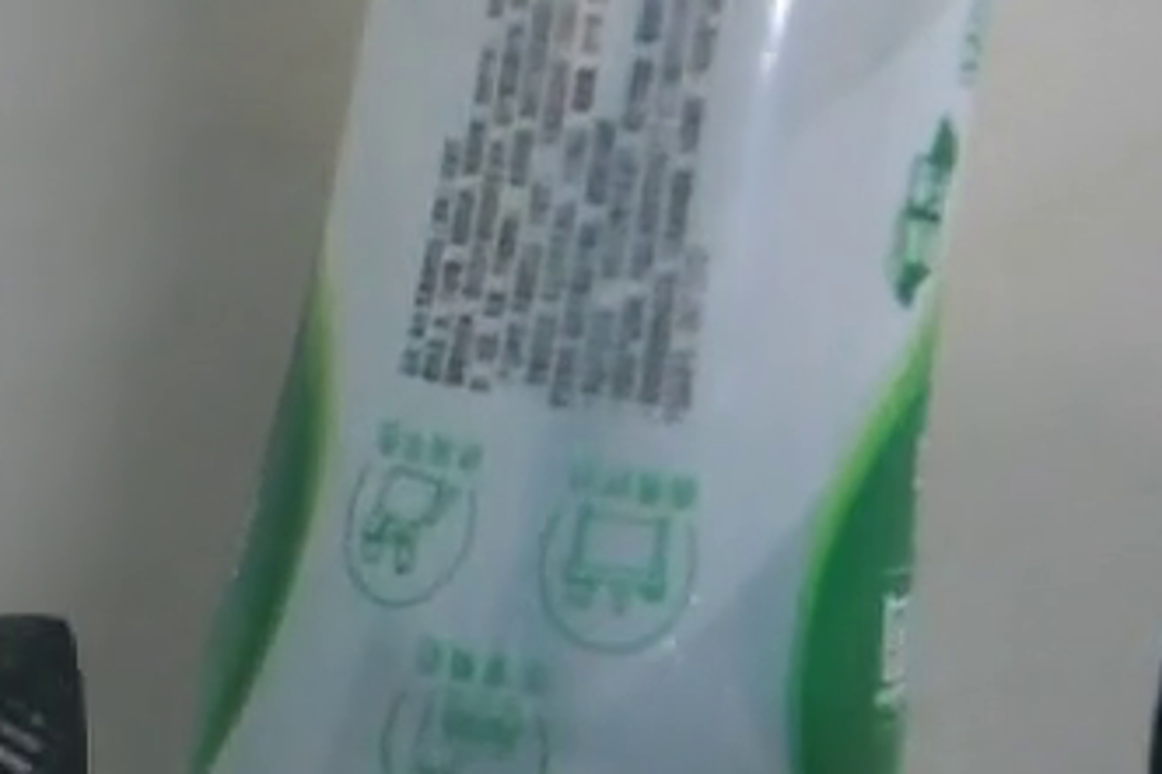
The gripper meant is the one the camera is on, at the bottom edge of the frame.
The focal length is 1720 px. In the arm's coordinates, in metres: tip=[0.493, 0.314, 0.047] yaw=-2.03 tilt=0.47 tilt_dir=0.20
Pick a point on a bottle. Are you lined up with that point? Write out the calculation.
Bottle: at (621, 372)
Going straight down, the gripper lands at: (665, 721)
Offset right in the picture ≈ -0.004 m
Offset up in the picture ≈ 0.026 m
Picture right, in the arm's axes = (cos(yaw), sin(yaw)) = (cos(-2.03), sin(-2.03)) = (-0.443, -0.896)
Picture up, in the arm's axes = (-sin(yaw), cos(yaw)) = (0.896, -0.443)
Move = offset right × picture right + offset up × picture up = -0.004 × (-0.443, -0.896) + 0.026 × (0.896, -0.443) = (0.025, -0.008) m
Goal = tip + move = (0.493, 0.314) + (0.025, -0.008) = (0.518, 0.306) m
Distance to move = √(0.025² + (-0.008)²) = 0.026 m
Lined up (within 0.02 m)? 0.026 ≥ 0.02, so no
